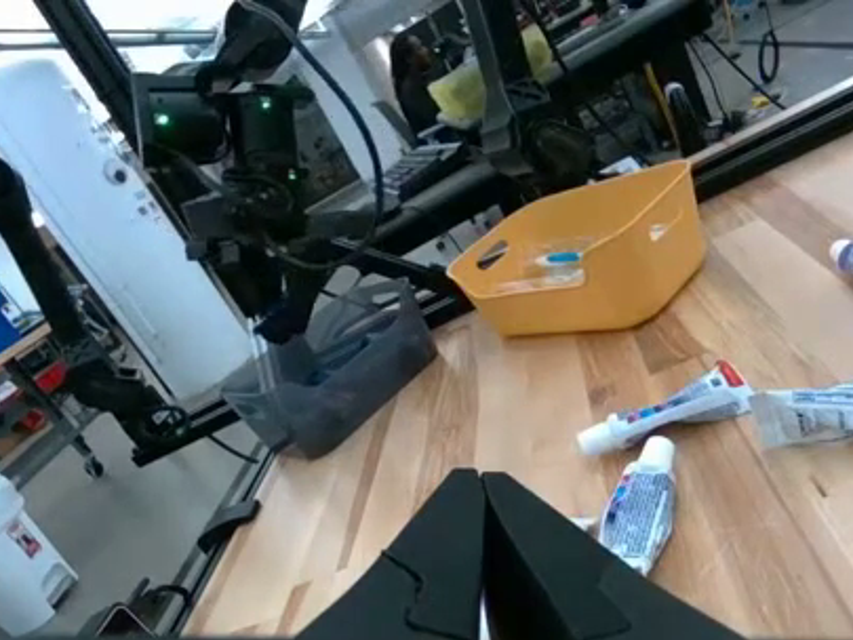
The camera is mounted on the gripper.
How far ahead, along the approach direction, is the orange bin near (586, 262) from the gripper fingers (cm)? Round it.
40
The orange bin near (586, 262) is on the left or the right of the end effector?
right
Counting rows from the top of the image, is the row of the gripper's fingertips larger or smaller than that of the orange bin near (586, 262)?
larger
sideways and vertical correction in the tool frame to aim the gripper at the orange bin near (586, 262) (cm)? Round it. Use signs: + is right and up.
[11, -4]
